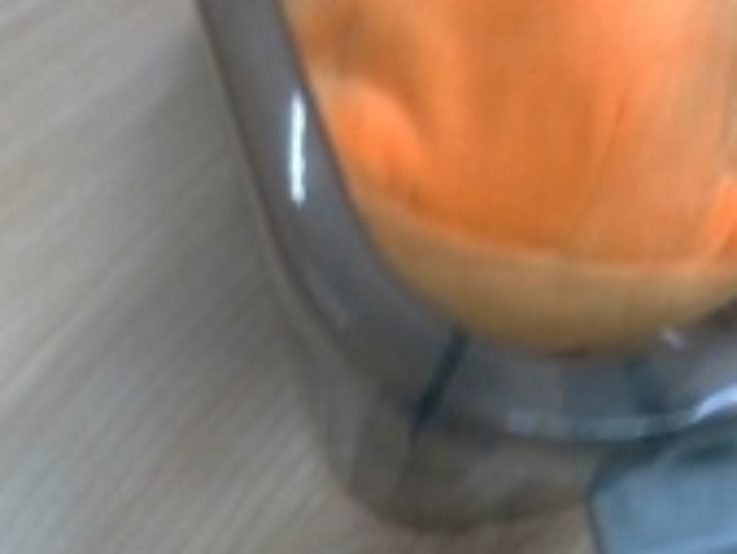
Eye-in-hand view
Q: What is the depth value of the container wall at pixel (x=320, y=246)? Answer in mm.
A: 113 mm
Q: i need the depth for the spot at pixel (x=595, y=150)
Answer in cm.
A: 17 cm
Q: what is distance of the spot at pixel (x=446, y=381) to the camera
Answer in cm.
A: 11 cm
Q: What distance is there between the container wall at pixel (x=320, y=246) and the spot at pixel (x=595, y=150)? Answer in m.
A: 0.08 m
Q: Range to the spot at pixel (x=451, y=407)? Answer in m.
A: 0.11 m
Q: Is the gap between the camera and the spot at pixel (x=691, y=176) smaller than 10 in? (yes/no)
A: yes
